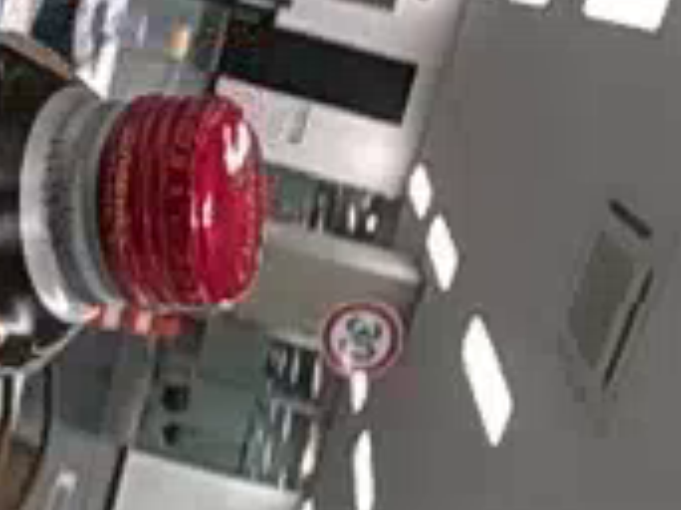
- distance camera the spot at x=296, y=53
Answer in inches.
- 425.7 in
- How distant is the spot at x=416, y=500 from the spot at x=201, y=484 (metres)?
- 6.215 m
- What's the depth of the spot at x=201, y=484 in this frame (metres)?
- 12.164 m
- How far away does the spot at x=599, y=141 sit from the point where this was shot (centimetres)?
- 482.2 cm
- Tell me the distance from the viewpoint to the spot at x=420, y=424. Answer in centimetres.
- 714.5 cm
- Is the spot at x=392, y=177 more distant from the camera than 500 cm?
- yes
